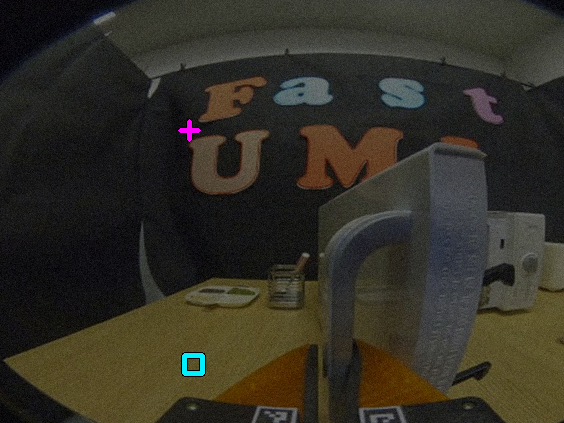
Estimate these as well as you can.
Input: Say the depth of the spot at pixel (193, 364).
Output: 0.285 m.
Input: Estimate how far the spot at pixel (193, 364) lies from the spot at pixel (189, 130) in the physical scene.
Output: 1.091 m.
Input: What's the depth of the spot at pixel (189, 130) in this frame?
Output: 1.125 m.
